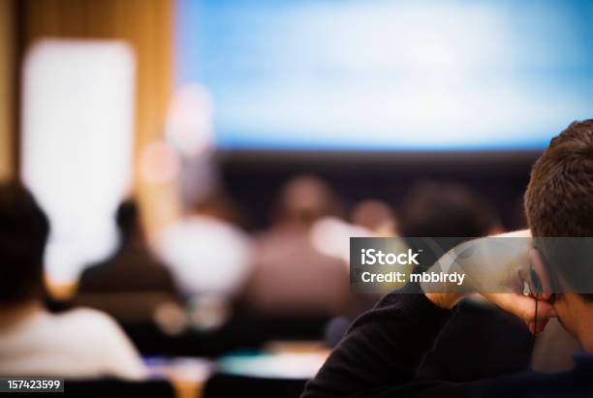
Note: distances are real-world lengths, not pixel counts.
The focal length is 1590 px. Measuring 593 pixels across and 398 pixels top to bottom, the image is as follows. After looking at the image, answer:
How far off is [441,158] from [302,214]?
461 centimetres

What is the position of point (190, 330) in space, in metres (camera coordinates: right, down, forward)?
(-0.35, 0.44, 5.27)

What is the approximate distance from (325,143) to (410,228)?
8427mm

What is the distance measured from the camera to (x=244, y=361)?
4258 mm

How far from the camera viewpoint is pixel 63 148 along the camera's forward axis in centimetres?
1198

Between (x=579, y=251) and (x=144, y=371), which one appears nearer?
(x=579, y=251)

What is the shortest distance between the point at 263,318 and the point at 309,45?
5.41m

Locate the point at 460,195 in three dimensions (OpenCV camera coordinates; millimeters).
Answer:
(356, -8, 3453)

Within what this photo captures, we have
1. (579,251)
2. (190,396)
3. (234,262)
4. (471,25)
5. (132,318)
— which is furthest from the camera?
(471,25)

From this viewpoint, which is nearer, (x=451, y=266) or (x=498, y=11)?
(x=451, y=266)

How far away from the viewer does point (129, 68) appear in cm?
1201

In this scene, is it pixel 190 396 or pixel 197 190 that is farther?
pixel 197 190

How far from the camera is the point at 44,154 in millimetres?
11844

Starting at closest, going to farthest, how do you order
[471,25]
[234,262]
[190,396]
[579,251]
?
[579,251]
[190,396]
[234,262]
[471,25]

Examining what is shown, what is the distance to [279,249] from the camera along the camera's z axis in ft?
23.2

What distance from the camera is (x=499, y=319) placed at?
11.2 feet

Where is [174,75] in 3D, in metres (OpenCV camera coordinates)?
(-0.91, -0.93, 11.88)

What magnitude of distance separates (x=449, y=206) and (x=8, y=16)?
8.89 metres

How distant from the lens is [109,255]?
673 cm

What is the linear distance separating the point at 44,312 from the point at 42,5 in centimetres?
874

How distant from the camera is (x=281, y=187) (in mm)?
12008

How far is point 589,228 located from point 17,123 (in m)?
10.4

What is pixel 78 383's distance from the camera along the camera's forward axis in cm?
289
